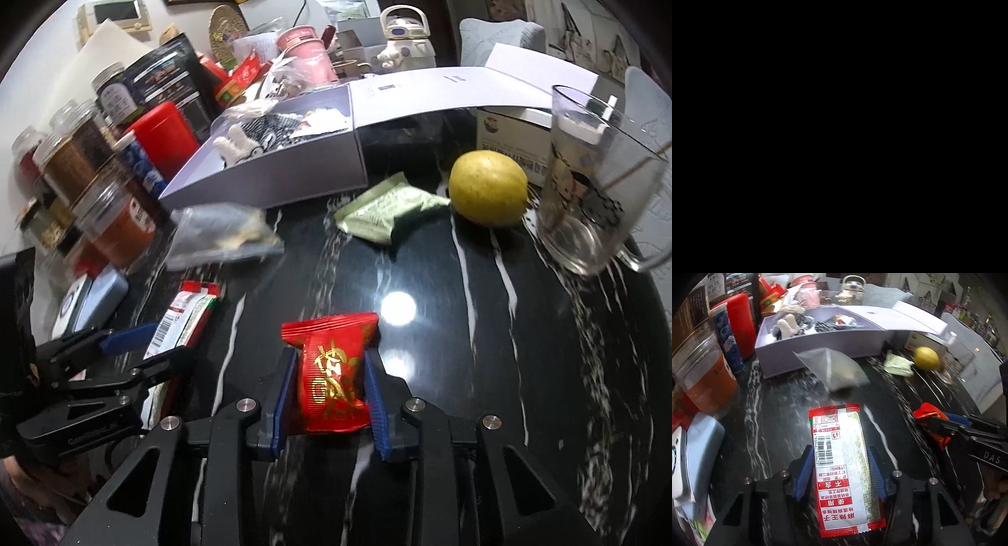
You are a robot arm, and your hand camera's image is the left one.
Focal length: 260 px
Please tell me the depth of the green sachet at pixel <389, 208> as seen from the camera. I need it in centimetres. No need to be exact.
I'd estimate 18 centimetres.

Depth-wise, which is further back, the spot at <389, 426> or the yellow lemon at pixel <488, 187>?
The yellow lemon at pixel <488, 187> is further away.

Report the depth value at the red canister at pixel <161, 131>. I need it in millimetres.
255 millimetres from the camera.

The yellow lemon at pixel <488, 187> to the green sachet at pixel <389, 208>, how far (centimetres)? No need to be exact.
7 centimetres or so.

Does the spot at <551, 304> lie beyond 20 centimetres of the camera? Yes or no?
No.

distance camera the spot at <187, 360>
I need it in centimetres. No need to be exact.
Depth: 15 centimetres.

